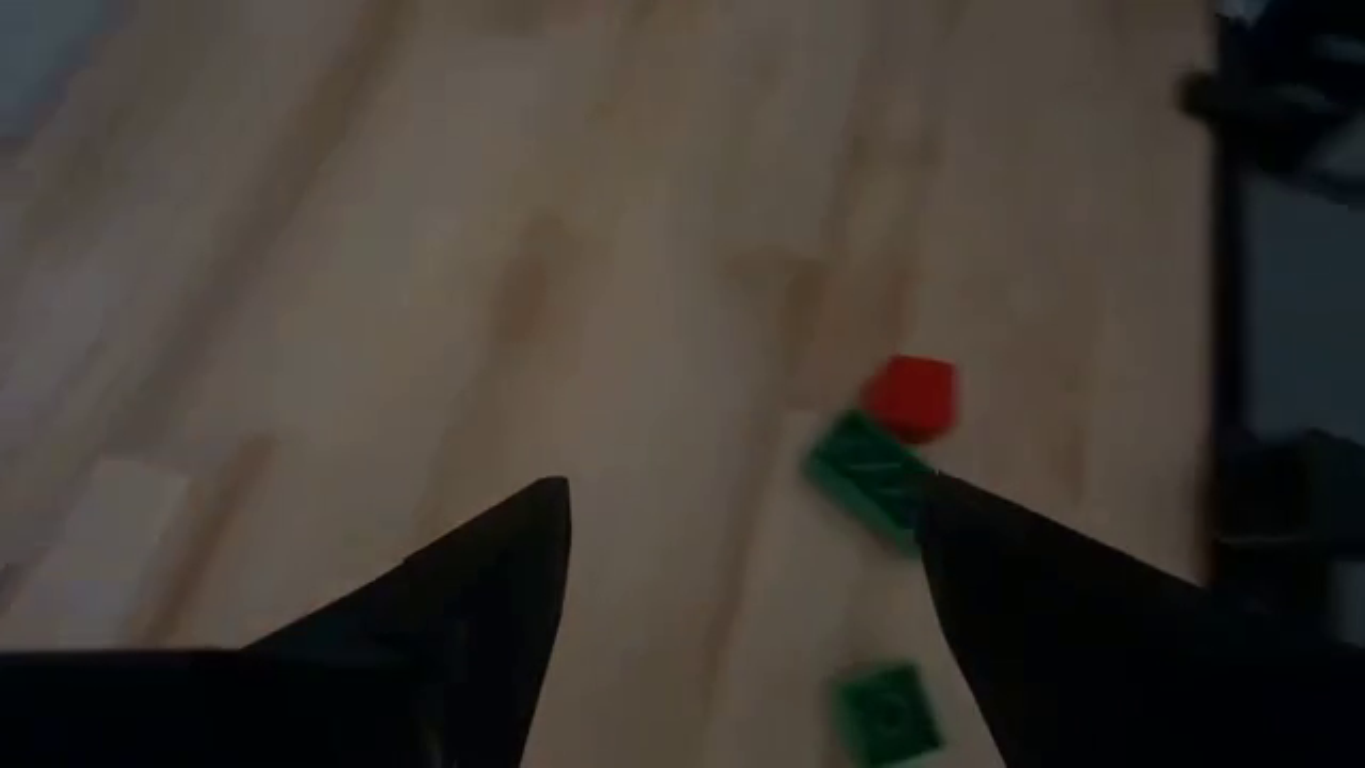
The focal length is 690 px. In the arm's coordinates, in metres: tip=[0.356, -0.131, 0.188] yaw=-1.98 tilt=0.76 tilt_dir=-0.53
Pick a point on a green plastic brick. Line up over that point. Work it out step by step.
Green plastic brick: at (884, 715)
Going straight down, the gripper lands at: (661, 619)
Gap right in the image ≈ 0.082 m
Gap up in the image ≈ -0.036 m
Image right, in the arm's axes = (cos(yaw), sin(yaw)) = (cos(-1.98), sin(-1.98)) = (-0.398, -0.917)
Image up, in the arm's axes = (-sin(yaw), cos(yaw)) = (0.917, -0.398)
Move = gap right × image right + gap up × image up = 0.082 × (-0.398, -0.917) + (-0.036) × (0.917, -0.398) = (-0.066, -0.061) m
Goal = tip + move = (0.356, -0.131) + (-0.066, -0.061) = (0.290, -0.192) m
Distance to move = √((-0.066)² + (-0.061)²) = 0.090 m
Already lined up (within 0.02 m)? 0.090 ≥ 0.02, so no
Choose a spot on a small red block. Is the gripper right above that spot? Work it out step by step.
Small red block: at (911, 387)
Going straight down, the gripper lands at: (661, 619)
Gap right in the image ≈ 0.100 m
Gap up in the image ≈ 0.090 m
Image right, in the arm's axes = (cos(yaw), sin(yaw)) = (cos(-1.98), sin(-1.98)) = (-0.398, -0.917)
Image up, in the arm's axes = (-sin(yaw), cos(yaw)) = (0.917, -0.398)
Move = gap right × image right + gap up × image up = 0.100 × (-0.398, -0.917) + 0.090 × (0.917, -0.398) = (0.043, -0.128) m
Goal = tip + move = (0.356, -0.131) + (0.043, -0.128) = (0.399, -0.259) m
Distance to move = √(0.043² + (-0.128)²) = 0.135 m
Lined up (within 0.02 m)? 0.135 ≥ 0.02, so no
